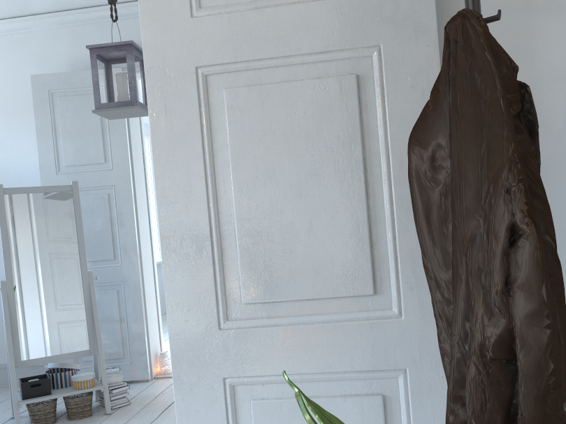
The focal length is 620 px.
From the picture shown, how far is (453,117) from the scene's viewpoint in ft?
3.37

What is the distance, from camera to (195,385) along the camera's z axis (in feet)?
4.70

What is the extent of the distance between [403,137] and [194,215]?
0.50 meters

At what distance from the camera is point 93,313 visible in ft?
13.1

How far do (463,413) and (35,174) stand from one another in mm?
4471

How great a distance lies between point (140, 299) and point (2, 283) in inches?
41.9

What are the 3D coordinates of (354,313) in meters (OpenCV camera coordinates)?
(0.16, 0.23, 1.38)

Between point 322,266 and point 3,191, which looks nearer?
point 322,266

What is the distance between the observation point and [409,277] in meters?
1.36

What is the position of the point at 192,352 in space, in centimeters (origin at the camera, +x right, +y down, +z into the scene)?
(-21, 33, 143)

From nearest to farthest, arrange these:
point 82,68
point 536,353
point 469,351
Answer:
point 536,353 → point 469,351 → point 82,68

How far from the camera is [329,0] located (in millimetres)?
1388

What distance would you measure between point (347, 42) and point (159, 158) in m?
0.50

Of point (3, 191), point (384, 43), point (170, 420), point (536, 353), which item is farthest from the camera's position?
point (3, 191)

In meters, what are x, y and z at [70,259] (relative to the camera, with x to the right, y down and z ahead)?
(-1.37, 0.31, 4.01)

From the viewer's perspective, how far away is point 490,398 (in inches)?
37.2

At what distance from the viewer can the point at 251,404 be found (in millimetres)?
1412

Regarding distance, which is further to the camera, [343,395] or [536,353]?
[343,395]

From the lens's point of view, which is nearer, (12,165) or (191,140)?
(191,140)

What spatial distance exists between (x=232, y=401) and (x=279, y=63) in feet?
2.56

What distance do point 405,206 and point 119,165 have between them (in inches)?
142

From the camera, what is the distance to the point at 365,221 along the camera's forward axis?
138 centimetres

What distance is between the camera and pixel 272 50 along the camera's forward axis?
1.41 metres
